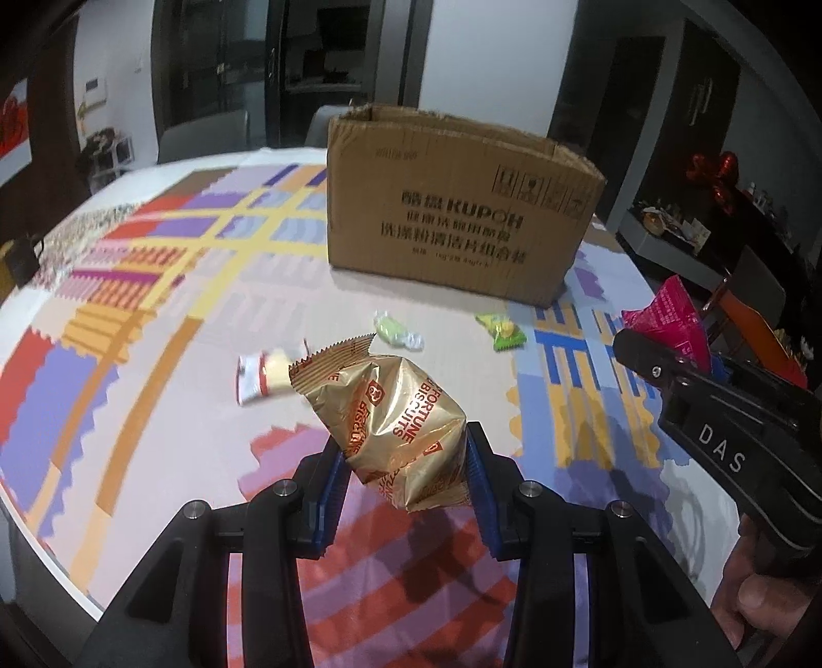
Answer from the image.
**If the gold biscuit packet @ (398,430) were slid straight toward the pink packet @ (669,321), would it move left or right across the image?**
Right.

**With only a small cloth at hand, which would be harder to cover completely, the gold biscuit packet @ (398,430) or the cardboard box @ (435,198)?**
The cardboard box.

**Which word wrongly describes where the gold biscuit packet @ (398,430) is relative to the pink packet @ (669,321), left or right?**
Right.

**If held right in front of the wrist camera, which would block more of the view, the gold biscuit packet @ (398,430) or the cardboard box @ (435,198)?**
The cardboard box.

